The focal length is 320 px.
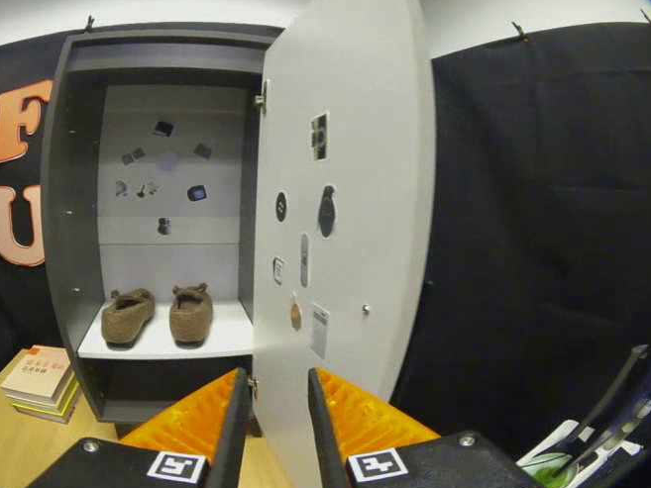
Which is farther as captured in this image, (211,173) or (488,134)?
(488,134)

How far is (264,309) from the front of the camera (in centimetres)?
48.9

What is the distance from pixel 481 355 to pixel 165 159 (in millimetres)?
1189

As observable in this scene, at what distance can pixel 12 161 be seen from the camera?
1.927 ft

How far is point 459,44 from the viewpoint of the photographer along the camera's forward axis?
97.2 cm

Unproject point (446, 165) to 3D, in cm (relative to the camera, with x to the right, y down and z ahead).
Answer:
(45.2, -32.1, 110.6)

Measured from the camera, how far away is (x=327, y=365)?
0.298 m

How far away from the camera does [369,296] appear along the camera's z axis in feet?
0.780

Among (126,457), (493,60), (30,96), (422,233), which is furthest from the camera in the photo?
(493,60)

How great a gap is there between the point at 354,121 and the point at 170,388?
701 mm

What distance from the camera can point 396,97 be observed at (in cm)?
19.6

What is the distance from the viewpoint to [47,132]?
1.004 feet

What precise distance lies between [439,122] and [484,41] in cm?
44.1

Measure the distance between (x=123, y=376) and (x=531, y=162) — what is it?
128.9 centimetres

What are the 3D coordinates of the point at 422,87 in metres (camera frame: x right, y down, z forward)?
(0.065, -0.111, 0.177)

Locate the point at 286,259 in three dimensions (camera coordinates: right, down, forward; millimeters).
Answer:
(-47, 22, 393)

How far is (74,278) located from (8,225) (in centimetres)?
53.7

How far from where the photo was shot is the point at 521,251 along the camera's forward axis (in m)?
0.871

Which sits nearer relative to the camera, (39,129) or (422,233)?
(422,233)

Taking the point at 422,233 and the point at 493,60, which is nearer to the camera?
the point at 422,233

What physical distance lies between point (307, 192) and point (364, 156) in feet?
0.357

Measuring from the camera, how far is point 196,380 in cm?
64.8

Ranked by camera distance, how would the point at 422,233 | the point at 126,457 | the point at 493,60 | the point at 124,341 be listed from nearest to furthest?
the point at 126,457, the point at 422,233, the point at 124,341, the point at 493,60
